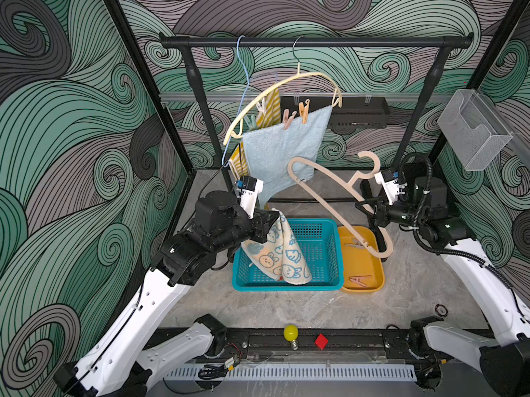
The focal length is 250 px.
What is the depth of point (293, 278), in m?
0.72
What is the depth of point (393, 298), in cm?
84.0
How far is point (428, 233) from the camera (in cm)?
53.3
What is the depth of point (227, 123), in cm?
108.8
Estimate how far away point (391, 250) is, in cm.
67.9
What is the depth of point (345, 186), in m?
0.73
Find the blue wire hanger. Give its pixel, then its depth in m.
(236, 117), 0.553 m
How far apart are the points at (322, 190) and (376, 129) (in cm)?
36.8
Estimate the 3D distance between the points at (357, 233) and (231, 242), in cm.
39.3
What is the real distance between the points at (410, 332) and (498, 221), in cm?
49.6
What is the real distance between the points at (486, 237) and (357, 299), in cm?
52.1
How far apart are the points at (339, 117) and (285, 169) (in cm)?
24.1
